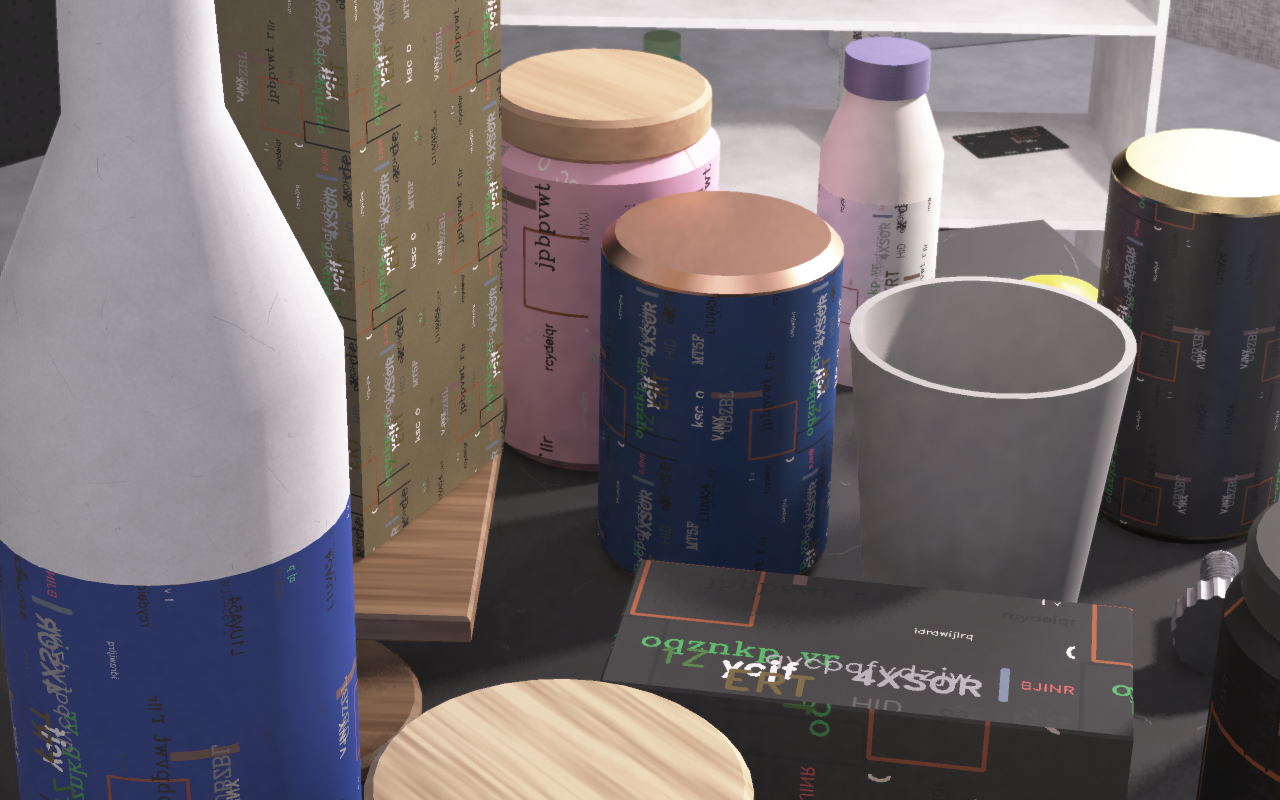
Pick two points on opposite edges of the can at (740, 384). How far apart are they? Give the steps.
Physical size ≈ 7.2 cm
Edges: (599, 383), (835, 385)
Size in pixels = √((835 − 599)² + (385 − 383)²) = 236 px
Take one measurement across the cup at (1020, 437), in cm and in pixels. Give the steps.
Physical size ≈ 7.1 cm
Edges: (855, 421), (1113, 447)
Size in pixels = √((1113 − 855)² + (447 − 421)²) = 259 px
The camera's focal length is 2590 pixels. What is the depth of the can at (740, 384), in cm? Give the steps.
Distance from the camera = focal length × physical size / size in pixels = 2590 × 7.2 / 236 = 79.0 cm
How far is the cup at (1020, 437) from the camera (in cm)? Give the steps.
Distance from the camera = focal length × physical size / size in pixels = 2590 × 7.1 / 259 = 71.0 cm
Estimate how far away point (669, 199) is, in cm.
81.1
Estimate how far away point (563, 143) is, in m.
0.827
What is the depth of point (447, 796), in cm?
54.1
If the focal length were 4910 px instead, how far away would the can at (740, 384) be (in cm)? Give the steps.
Distance from the camera = focal length × physical size / size in pixels = 4910 × 7.2 / 236 = 149.8 cm
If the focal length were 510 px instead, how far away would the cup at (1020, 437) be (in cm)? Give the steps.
Distance from the camera = focal length × physical size / size in pixels = 510 × 7.1 / 259 = 14.0 cm
